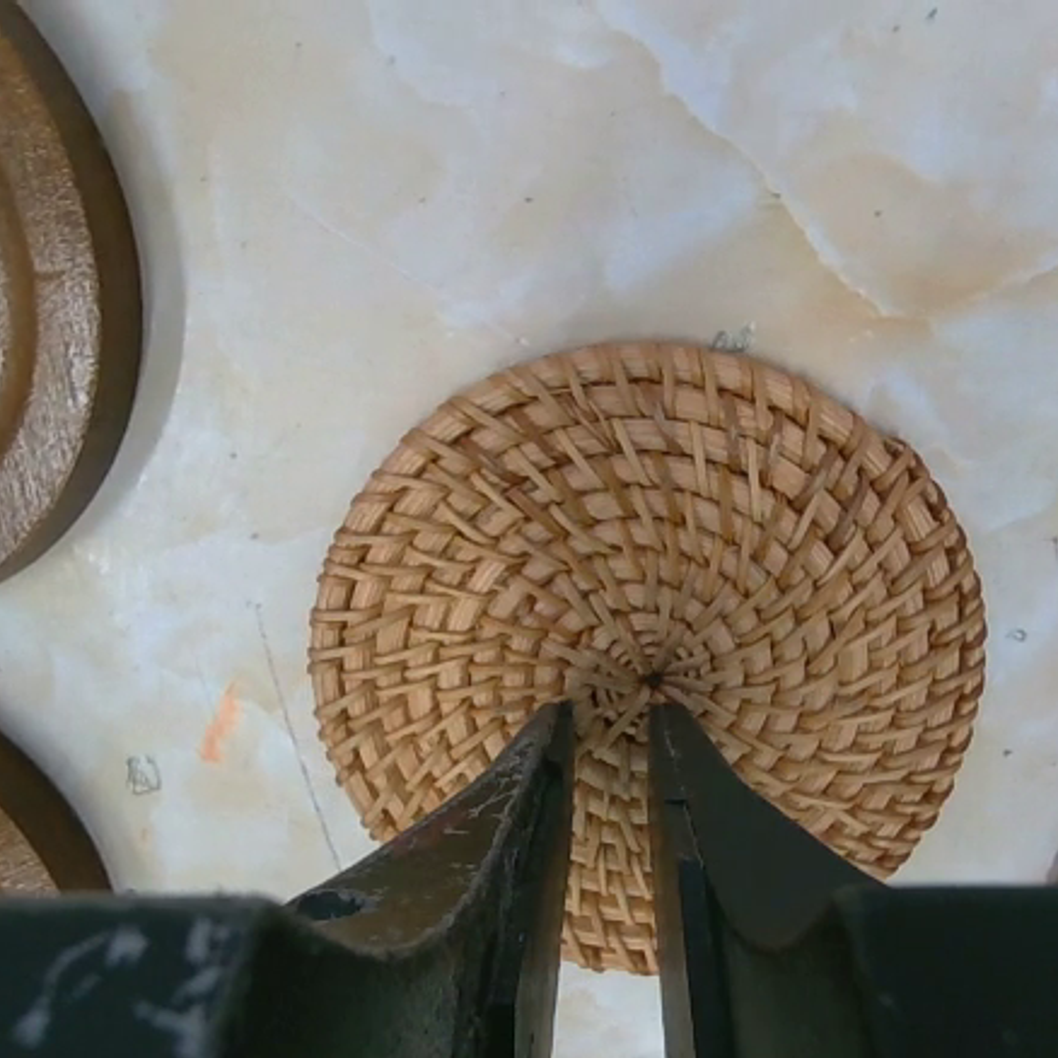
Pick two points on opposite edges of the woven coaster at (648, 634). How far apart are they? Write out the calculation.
True span ≈ 10.5 cm
Opposite edges: (378, 471), (931, 826)
Span in pixels = √((931 - 378)² + (826 - 471)²) = 657 px
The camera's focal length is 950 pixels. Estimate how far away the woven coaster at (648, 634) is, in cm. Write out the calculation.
Distance from the camera = focal length × true span / span in pixels = 950 × 10.5 / 657 = 15.2 cm
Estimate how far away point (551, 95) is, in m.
0.129
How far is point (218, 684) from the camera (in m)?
0.155
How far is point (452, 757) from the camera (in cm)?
15.3
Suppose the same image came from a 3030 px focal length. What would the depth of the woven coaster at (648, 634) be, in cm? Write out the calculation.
Distance from the camera = focal length × true span / span in pixels = 3030 × 10.5 / 657 = 48.4 cm
